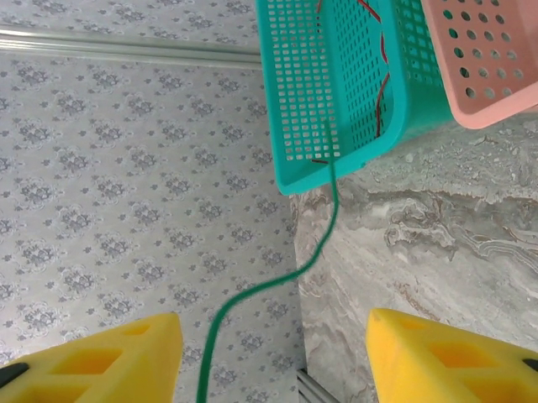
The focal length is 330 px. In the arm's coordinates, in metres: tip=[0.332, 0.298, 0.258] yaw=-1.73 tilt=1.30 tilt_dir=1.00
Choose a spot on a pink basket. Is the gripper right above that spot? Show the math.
Pink basket: at (484, 39)
Going straight down, the gripper lands: right of the picture
Error right in the picture ≈ -0.089 m
Error up in the picture ≈ 0.140 m
Picture right, in the arm's axes = (cos(yaw), sin(yaw)) = (cos(-1.73), sin(-1.73)) = (-0.159, -0.987)
Picture up, in the arm's axes = (-sin(yaw), cos(yaw)) = (0.987, -0.159)
Move = error right × picture right + error up × picture up = -0.089 × (-0.159, -0.987) + 0.140 × (0.987, -0.159) = (0.152, 0.066) m
Target = tip + move = (0.332, 0.298) + (0.152, 0.066) = (0.484, 0.364) m
Length of the move = √(0.152² + 0.066²) = 0.166 m
Lined up (within 0.02 m)? 0.166 ≥ 0.02, so no
